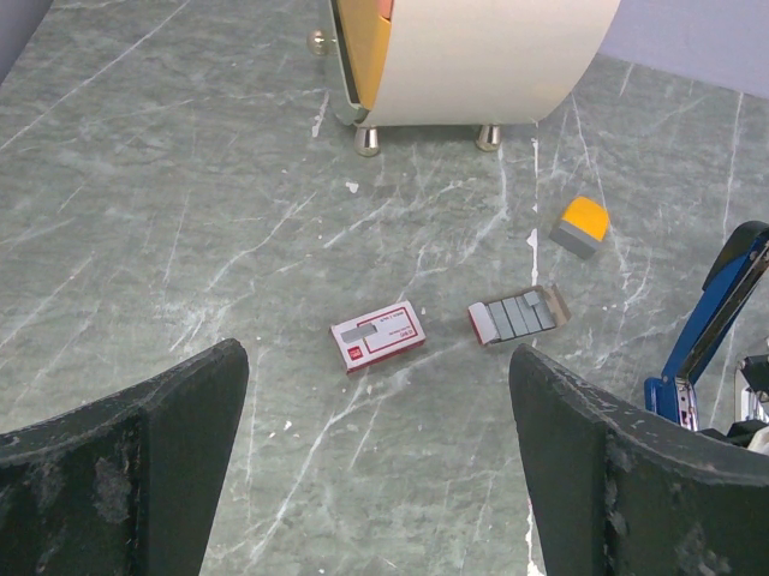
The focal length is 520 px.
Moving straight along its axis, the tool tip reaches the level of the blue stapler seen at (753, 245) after 7.2 inches.
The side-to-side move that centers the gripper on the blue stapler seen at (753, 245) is 10.3 inches to the right.
